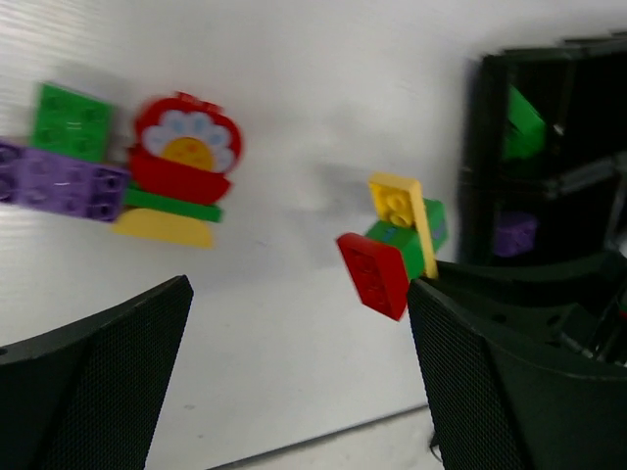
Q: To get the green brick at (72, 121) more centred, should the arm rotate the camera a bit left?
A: yes
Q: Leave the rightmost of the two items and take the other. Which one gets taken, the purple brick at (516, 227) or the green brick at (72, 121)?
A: the green brick
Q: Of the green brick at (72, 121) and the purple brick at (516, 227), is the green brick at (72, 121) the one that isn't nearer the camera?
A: no
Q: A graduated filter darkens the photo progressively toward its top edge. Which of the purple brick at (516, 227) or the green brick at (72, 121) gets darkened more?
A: the green brick
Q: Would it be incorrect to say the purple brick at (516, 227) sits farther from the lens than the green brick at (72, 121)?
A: no
